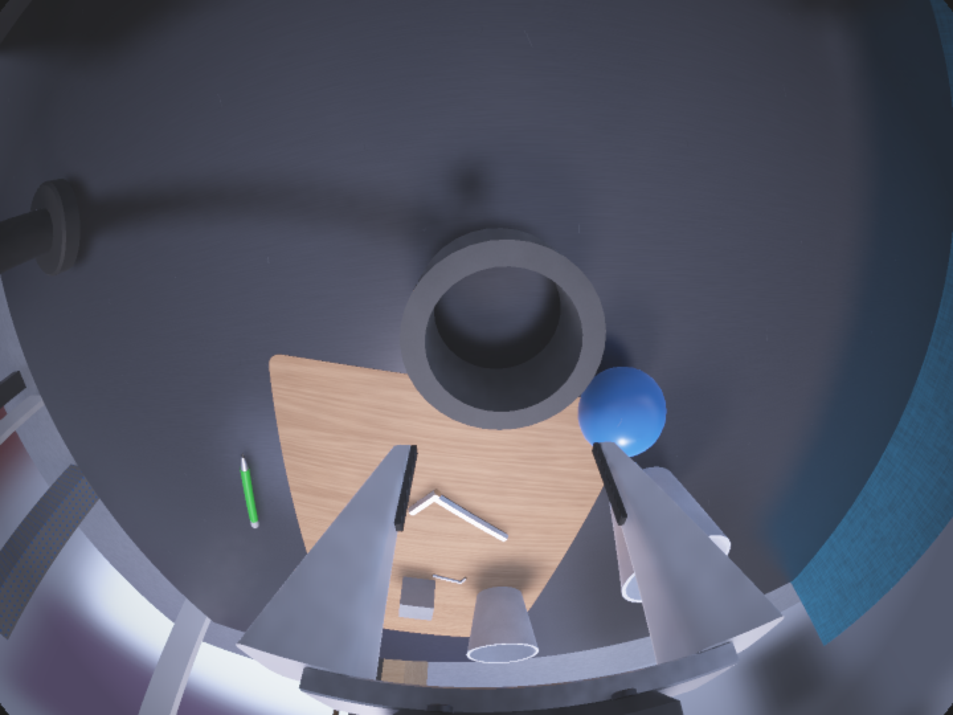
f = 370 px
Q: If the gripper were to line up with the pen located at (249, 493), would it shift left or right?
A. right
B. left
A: B
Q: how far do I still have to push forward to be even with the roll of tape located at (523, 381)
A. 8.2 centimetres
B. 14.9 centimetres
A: A
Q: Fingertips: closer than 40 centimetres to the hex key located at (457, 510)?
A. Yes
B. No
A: A
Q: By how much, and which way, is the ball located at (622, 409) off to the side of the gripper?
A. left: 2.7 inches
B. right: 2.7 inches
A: B
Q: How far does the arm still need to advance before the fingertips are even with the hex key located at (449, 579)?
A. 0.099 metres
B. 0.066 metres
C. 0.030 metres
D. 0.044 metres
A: A
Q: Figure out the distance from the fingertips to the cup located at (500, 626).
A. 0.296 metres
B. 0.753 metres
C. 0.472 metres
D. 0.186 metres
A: A
